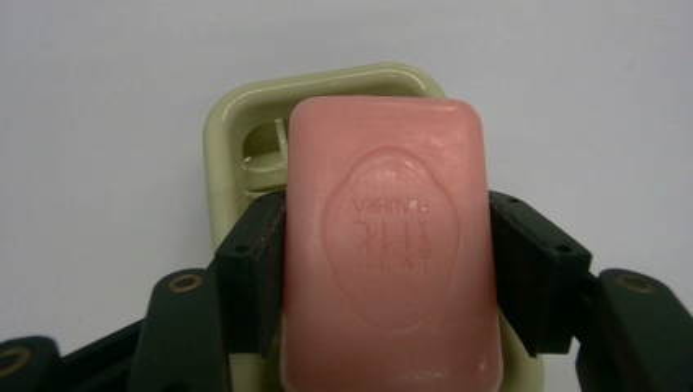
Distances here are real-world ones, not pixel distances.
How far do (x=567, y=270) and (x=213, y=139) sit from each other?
0.10m

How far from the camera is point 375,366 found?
0.247ft

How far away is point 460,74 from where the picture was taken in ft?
0.55

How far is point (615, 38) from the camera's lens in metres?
0.18

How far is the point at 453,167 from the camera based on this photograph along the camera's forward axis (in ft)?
0.27

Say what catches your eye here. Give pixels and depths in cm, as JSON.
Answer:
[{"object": "pale green soap dish", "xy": [319, 85], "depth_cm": 12.4}]

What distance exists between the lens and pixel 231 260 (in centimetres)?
6.7

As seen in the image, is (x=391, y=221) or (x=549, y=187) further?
(x=549, y=187)

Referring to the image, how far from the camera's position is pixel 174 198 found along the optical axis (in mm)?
139

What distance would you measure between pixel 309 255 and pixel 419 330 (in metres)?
0.03

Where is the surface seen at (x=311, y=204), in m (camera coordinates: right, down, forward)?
(-0.008, 0.002, 0.082)

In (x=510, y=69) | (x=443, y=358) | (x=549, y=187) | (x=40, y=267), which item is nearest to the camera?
(x=443, y=358)

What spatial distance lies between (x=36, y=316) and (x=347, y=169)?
124mm

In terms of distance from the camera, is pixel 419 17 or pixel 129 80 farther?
pixel 419 17

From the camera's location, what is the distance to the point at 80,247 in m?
0.13

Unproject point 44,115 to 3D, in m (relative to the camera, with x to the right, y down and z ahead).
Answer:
(-0.126, -0.034, 0.148)

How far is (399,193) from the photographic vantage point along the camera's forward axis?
81mm

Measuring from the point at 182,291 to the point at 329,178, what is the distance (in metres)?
0.04
